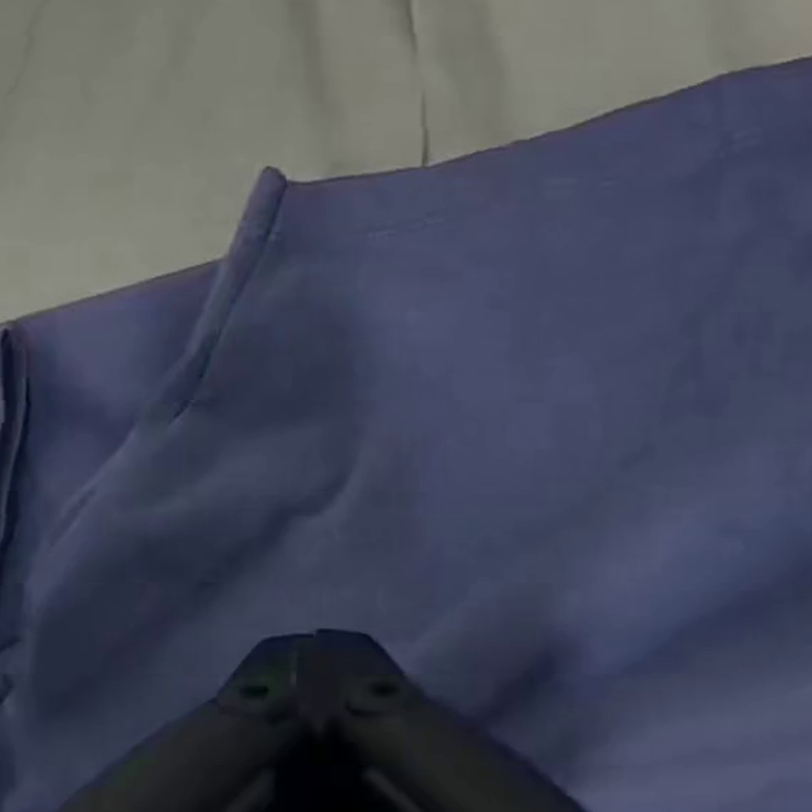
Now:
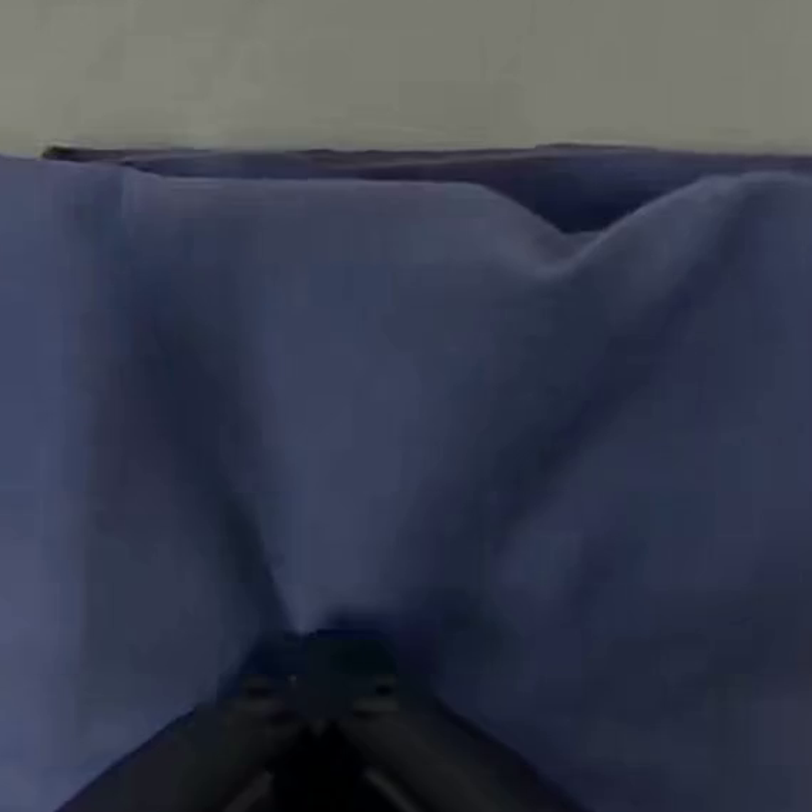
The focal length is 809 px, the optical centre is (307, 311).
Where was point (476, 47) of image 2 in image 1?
out of view
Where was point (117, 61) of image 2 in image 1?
out of view
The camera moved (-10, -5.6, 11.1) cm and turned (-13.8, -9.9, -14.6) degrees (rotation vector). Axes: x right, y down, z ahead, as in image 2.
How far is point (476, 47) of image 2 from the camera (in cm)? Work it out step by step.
Same point in image 1: out of view, so can't triangulate
Estimated depth ≈ 15.3 cm
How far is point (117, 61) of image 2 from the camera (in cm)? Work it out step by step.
Same point in image 1: out of view, so can't triangulate
Estimated depth ≈ 19.2 cm
